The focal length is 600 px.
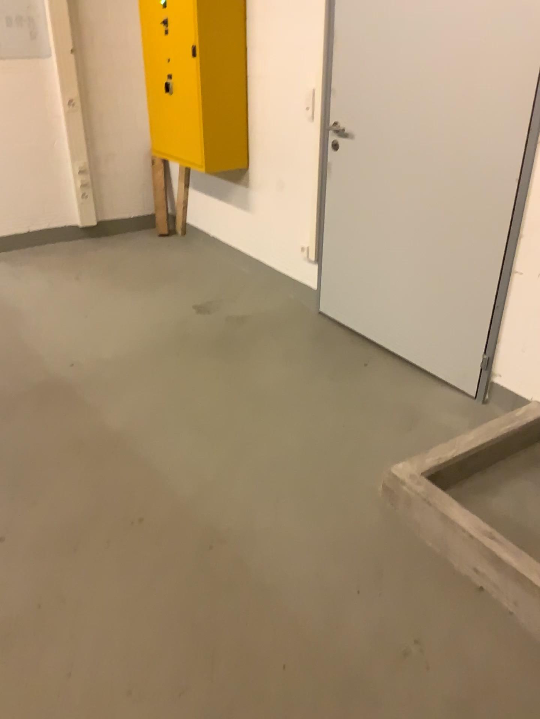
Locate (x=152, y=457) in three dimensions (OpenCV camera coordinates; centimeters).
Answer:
(-45, 41, 230)

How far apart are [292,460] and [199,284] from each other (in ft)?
6.31

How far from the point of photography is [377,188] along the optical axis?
110 inches

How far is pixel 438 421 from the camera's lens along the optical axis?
2.53m

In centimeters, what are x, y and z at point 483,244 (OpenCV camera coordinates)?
(85, -43, 237)

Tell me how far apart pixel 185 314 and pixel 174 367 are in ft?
2.09

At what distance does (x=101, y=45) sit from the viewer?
423cm

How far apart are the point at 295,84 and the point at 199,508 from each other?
7.30 ft

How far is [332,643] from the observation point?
1588 millimetres

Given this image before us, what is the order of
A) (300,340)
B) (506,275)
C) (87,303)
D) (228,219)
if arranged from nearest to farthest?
(506,275) → (300,340) → (87,303) → (228,219)

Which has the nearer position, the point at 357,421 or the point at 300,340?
the point at 357,421

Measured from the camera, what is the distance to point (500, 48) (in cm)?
208

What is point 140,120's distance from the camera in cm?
463

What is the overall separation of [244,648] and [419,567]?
0.59 meters

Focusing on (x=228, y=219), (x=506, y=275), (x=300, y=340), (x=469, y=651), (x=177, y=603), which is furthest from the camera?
(x=228, y=219)

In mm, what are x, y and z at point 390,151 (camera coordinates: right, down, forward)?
(542, -889, 2656)

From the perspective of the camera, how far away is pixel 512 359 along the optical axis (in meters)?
2.44

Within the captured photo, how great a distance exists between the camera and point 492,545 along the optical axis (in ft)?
5.68

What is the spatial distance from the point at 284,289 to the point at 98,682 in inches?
105

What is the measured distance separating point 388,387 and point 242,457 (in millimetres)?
846

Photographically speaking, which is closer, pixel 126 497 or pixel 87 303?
pixel 126 497

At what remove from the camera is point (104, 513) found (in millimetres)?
2025

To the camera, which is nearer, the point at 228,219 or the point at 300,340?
the point at 300,340
